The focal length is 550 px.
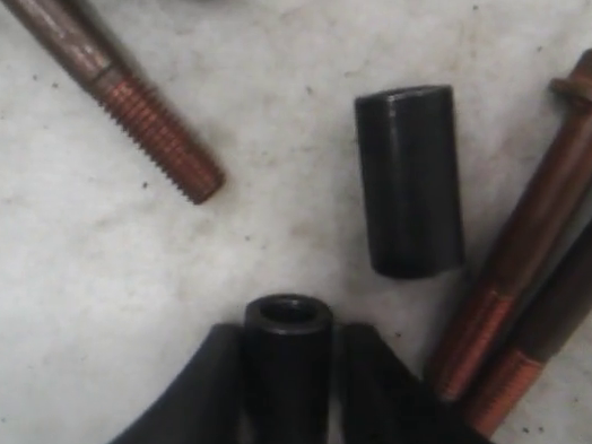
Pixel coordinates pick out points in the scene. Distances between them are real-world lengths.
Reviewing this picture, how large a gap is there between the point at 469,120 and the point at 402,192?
24 mm

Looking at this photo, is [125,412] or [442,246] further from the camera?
[125,412]

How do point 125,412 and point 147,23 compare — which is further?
point 125,412

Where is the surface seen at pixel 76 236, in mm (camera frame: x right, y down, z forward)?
(-45, 3, 114)

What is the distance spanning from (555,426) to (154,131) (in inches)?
4.26

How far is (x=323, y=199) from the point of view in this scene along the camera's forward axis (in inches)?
4.45

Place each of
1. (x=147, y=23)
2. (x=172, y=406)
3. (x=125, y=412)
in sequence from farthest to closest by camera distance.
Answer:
(x=125, y=412)
(x=147, y=23)
(x=172, y=406)

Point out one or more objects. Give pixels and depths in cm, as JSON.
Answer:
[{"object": "black sleeve", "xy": [288, 388], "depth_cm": 10.7}, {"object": "loose sleeve", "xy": [410, 180], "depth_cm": 9.7}]

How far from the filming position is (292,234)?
4.52 inches

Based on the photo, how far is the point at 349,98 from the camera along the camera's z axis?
0.108m

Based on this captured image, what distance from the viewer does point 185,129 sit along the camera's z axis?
0.107m

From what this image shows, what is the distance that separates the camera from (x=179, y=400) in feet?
0.279

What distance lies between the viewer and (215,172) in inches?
4.18

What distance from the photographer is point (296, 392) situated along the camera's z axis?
108 mm

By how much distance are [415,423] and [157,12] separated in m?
0.083

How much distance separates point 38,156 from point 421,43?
0.255ft

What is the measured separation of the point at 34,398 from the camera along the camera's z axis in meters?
0.123

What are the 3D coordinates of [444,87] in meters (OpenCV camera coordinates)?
(0.026, -0.023, 0.096)
